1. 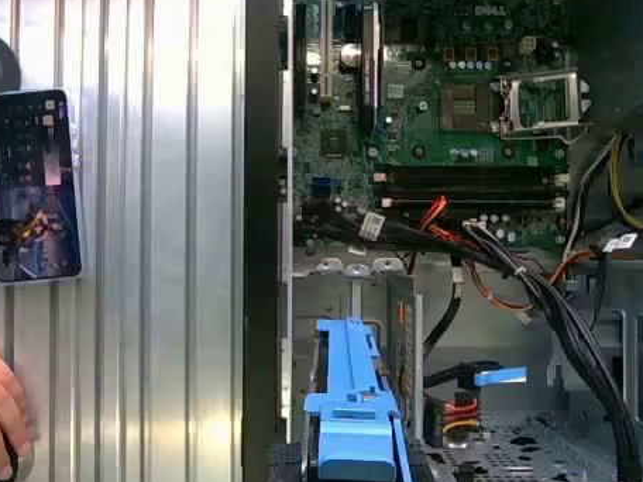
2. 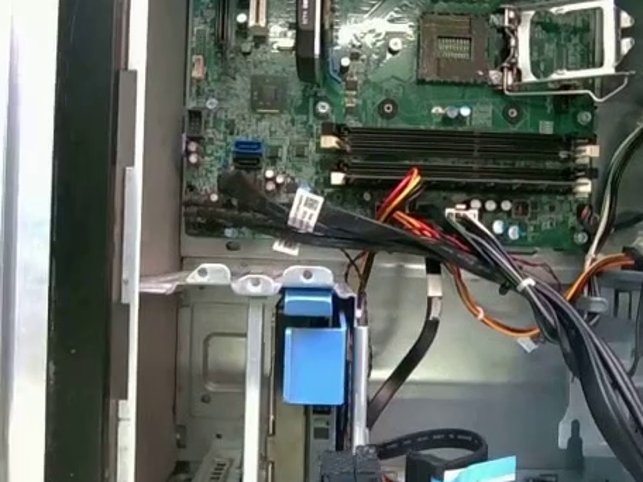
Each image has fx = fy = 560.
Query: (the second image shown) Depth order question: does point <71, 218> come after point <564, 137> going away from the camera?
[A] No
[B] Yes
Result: A
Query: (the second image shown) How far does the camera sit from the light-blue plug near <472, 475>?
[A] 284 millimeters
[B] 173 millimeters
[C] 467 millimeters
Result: B
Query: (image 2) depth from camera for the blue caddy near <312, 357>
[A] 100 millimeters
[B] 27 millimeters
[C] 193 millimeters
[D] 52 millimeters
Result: C
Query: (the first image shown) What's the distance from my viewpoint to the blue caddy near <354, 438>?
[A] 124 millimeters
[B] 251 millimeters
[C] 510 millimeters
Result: A
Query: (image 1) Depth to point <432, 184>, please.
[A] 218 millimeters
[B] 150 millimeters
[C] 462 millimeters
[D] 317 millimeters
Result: C
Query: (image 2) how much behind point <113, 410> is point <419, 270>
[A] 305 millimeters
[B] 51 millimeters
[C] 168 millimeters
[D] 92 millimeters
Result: C
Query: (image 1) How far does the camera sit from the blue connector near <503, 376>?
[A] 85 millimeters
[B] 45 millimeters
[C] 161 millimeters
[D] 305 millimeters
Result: D
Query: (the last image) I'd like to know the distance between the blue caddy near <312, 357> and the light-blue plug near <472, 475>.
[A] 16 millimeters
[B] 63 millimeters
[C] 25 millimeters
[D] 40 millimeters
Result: B
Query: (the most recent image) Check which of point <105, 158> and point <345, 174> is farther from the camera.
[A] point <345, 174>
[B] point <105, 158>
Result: A
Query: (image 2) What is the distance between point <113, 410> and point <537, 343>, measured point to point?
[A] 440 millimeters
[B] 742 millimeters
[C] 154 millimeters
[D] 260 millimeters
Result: D
